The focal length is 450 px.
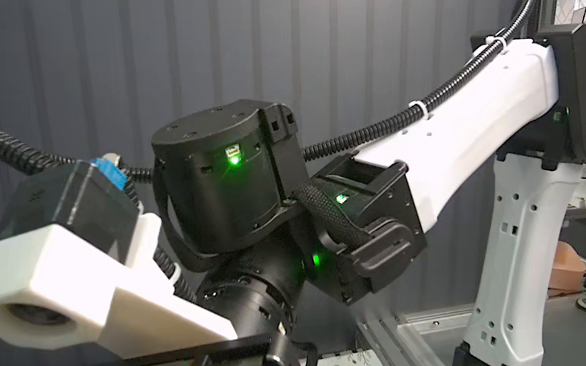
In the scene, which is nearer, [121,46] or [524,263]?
[524,263]

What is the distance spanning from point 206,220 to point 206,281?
37 millimetres

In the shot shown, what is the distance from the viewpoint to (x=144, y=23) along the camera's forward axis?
603 mm

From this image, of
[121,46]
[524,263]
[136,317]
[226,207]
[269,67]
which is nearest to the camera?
[136,317]

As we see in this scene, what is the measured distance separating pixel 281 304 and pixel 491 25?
25.24 inches

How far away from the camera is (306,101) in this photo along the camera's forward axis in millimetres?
676

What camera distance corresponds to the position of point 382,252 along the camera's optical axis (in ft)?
0.869

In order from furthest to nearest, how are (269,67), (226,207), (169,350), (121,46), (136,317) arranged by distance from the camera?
(269,67) → (121,46) → (226,207) → (169,350) → (136,317)

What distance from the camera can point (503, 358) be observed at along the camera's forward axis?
436mm

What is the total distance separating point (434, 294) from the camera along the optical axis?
81.7 cm

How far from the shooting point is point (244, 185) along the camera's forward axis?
0.228m

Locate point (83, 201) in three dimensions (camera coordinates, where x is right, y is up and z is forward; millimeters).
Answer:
(-65, -5, 142)

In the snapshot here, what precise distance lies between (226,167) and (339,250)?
0.080 meters

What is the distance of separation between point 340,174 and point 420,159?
54 millimetres

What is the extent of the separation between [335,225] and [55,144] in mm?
502

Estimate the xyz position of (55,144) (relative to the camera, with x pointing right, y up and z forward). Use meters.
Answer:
(-0.318, 0.049, 0.616)

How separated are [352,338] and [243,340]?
2.169 feet

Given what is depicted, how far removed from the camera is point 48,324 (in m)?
0.141

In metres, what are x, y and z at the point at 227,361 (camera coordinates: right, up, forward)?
(-0.025, -0.065, 0.179)

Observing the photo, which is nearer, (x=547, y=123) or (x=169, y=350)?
(x=169, y=350)

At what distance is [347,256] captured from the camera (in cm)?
25.4

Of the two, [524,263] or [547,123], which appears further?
[524,263]

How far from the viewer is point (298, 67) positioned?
661 mm
